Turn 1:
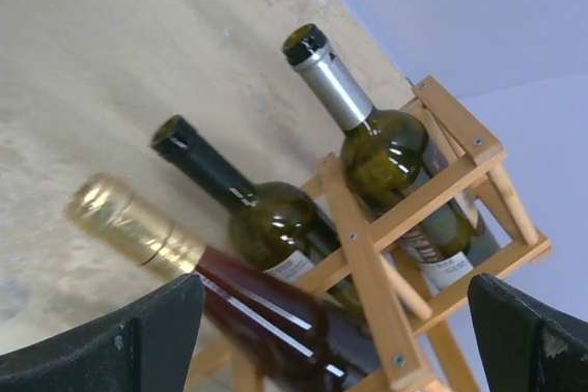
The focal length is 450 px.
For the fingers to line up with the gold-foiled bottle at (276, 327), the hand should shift 3.6cm to the left.
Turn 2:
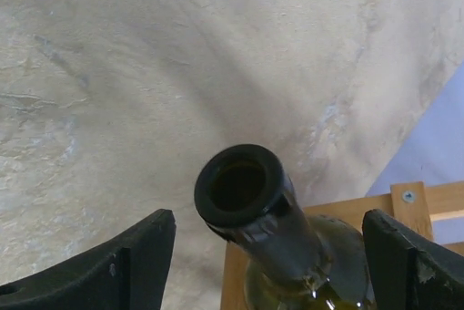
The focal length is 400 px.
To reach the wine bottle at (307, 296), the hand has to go right.
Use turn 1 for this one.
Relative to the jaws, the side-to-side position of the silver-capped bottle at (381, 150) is 3.1cm to the right.
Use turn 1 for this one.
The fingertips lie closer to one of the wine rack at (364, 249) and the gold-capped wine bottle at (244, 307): the gold-capped wine bottle.
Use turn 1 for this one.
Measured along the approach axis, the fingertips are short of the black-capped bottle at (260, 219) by 13.3cm.
